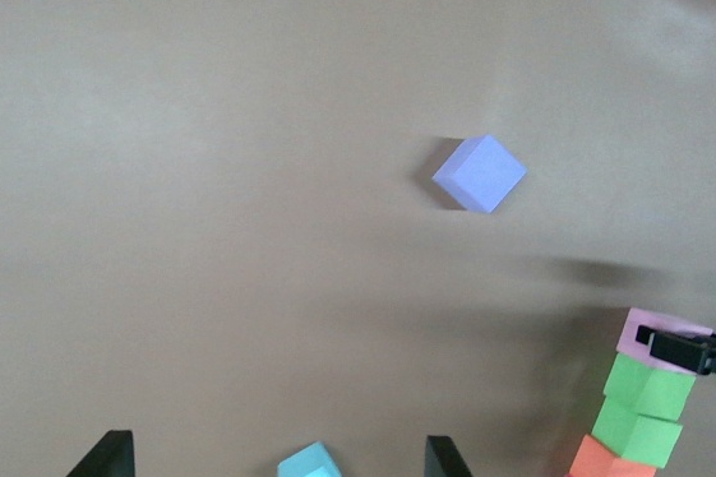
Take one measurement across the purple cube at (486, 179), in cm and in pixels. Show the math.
True span ≈ 7.5 cm
Endpoints: (455, 152), (506, 196)
Span in the image = √((506 - 455)² + (196 - 152)²) = 67 px
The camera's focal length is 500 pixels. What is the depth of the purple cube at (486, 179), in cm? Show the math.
Depth = focal length × true span / span in the image = 500 × 7.5 / 67 = 56.0 cm
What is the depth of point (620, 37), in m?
0.56
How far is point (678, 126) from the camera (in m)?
0.59
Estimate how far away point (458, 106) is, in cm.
56.8
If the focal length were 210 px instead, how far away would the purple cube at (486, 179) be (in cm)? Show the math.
Depth = focal length × true span / span in the image = 210 × 7.5 / 67 = 23.5 cm
